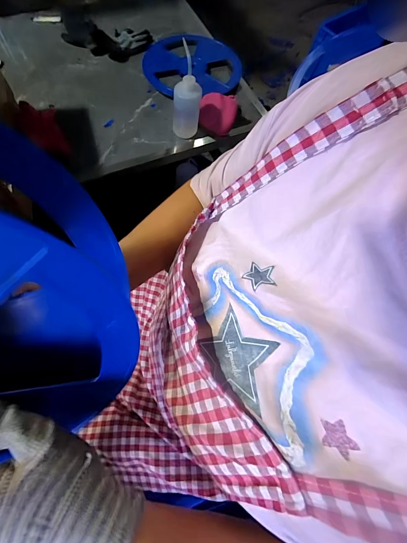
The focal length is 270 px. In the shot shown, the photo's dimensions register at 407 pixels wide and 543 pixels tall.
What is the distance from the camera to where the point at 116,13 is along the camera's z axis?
900 mm

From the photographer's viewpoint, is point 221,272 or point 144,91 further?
point 144,91

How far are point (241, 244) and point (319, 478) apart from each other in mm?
156

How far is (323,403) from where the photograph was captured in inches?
7.52

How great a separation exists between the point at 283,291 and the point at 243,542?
0.209 metres

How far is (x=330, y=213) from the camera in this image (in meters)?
0.176

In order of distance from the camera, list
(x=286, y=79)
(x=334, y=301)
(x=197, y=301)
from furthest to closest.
(x=286, y=79), (x=197, y=301), (x=334, y=301)

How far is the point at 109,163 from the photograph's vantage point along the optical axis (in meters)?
0.679

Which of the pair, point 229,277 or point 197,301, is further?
point 197,301

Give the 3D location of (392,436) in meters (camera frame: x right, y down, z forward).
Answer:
(0.095, 0.081, 0.162)

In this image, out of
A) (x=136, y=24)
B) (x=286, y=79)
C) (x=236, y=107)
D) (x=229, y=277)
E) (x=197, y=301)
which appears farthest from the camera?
(x=286, y=79)

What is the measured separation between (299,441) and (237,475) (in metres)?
0.068

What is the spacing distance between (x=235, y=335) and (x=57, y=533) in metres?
0.169

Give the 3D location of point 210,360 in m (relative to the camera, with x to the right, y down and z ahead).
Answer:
(0.004, 0.070, 0.237)

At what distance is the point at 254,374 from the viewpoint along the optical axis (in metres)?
0.216

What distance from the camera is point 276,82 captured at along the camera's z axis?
1.512 metres

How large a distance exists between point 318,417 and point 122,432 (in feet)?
1.185

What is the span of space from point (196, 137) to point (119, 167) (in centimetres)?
24.3

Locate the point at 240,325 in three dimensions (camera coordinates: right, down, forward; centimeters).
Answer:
(2.8, 4.1, 23.2)

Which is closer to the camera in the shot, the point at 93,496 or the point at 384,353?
the point at 384,353

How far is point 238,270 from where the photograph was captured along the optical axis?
22.1cm

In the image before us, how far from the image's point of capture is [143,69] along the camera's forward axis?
76.9cm

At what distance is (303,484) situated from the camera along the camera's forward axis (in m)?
0.188
